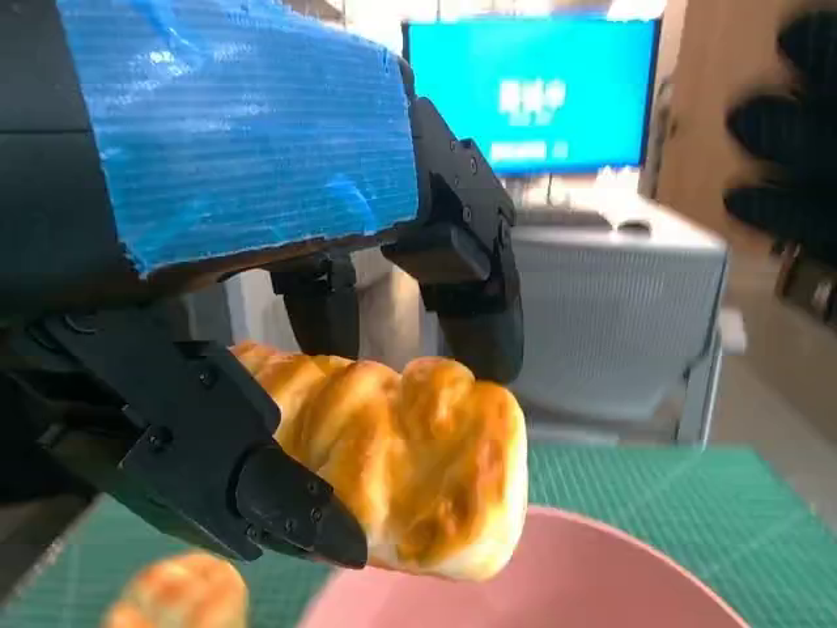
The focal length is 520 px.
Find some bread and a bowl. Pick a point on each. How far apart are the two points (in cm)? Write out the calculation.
Bread: at (196, 589), depth ≈ 28.4 cm
Bowl: at (577, 572), depth ≈ 27.2 cm
Gap across the image ≈ 20.9 cm
Depth gap = 28.4 - 27.2 = 1.2 cm
Total distance = √(gap across the image² + depth gap²) = √(20.9² + 1.2²) = 20.9 cm
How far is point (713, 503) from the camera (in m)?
0.430
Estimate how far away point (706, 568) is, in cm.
36.3
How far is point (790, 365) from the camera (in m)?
2.262
